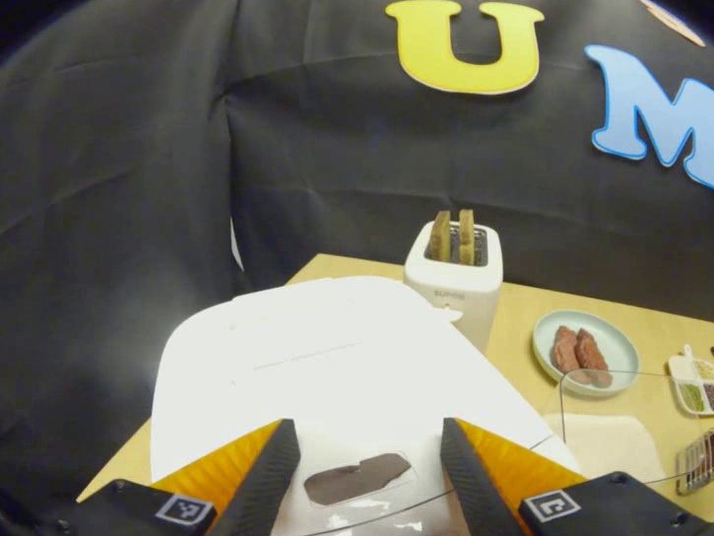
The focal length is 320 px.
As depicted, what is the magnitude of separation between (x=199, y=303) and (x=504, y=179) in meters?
0.903

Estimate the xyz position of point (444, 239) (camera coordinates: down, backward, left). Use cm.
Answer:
(-5.1, -47.0, -13.5)

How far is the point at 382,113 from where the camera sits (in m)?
0.627

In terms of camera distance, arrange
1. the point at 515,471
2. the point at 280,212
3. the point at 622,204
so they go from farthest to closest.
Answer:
1. the point at 280,212
2. the point at 622,204
3. the point at 515,471

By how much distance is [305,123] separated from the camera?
27.99 inches

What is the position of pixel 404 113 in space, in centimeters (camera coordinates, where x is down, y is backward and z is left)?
(-38.6, -60.8, -10.0)

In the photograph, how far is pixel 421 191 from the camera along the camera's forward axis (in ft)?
2.236

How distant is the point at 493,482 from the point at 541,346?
1.575 ft

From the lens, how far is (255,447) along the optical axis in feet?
0.369

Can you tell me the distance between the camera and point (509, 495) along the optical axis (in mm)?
69

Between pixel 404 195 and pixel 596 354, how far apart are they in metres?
0.551

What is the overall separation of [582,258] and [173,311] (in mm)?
1075

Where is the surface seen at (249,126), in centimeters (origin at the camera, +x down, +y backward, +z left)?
(-46.4, -78.0, 30.5)

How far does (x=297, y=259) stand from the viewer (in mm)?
949

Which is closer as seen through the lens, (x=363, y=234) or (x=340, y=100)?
(x=340, y=100)

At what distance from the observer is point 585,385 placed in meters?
0.280

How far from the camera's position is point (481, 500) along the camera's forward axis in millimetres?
73

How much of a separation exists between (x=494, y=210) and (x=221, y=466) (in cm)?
68.1

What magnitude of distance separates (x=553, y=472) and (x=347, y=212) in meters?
0.764

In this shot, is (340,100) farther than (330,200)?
No

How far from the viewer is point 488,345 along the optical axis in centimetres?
50.7

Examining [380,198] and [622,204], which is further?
[380,198]

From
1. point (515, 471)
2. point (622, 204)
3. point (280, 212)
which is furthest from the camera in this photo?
point (280, 212)
